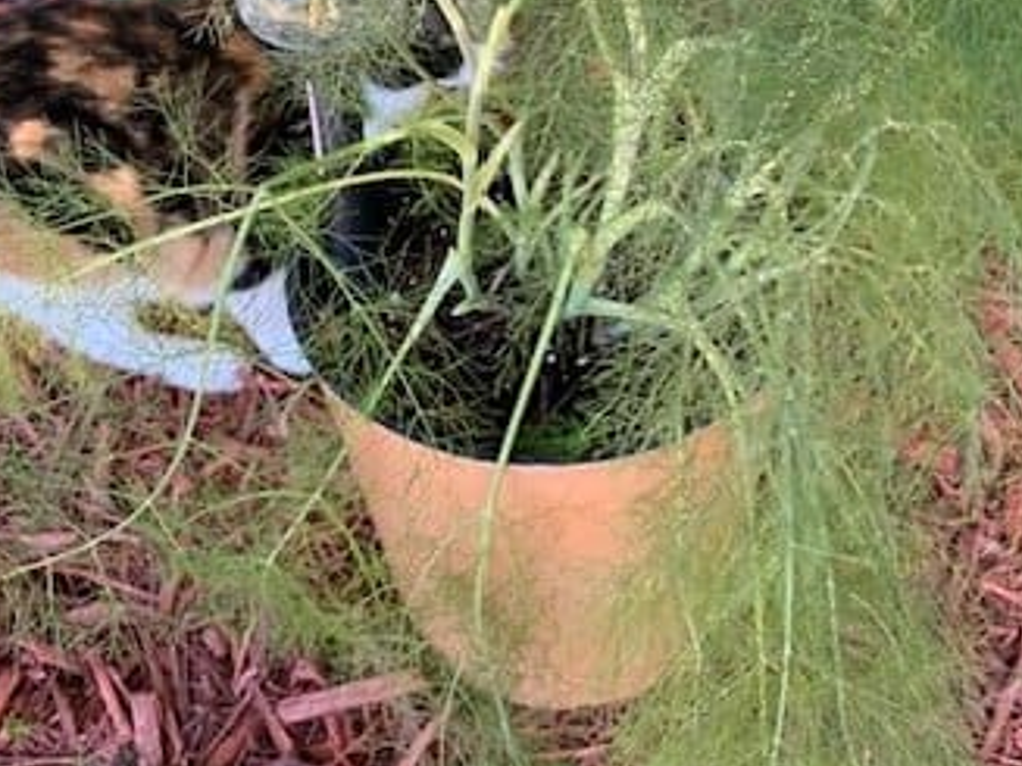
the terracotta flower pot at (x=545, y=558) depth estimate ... 1.439 metres
